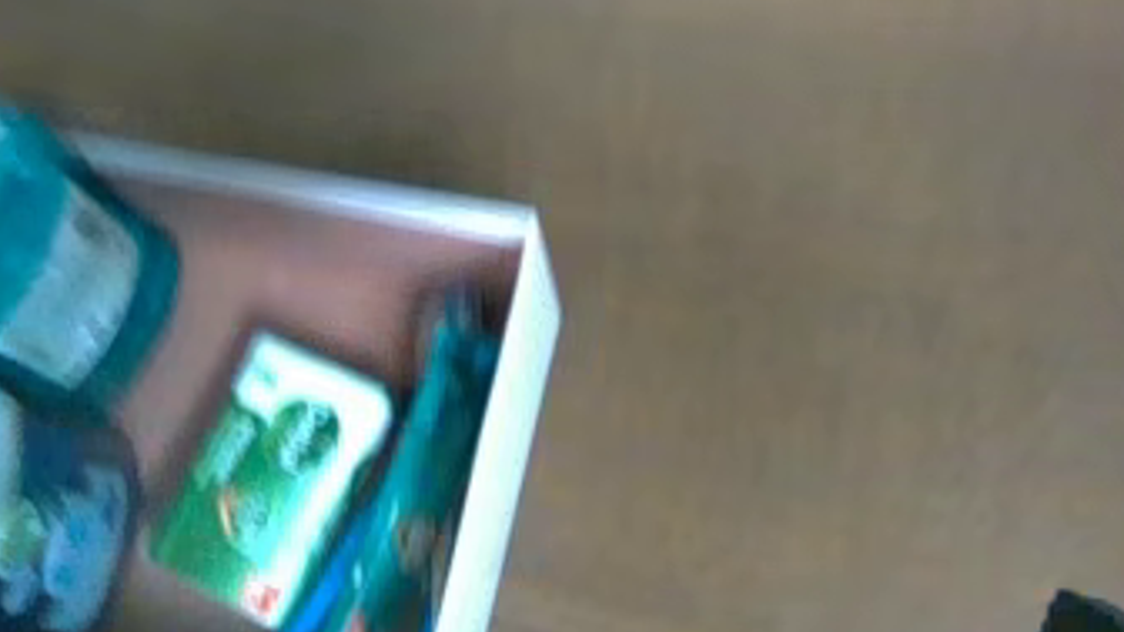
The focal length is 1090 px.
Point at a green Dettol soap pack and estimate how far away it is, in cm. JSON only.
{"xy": [249, 526], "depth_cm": 37.0}
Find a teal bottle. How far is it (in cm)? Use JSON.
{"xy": [18, 265], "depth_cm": 33.7}
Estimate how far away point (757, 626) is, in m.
0.358
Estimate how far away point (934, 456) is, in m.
0.366
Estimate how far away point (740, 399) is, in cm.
38.5
